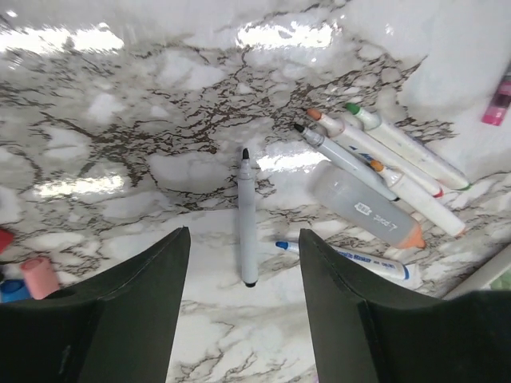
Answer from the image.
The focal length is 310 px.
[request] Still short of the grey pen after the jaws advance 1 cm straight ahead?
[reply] yep
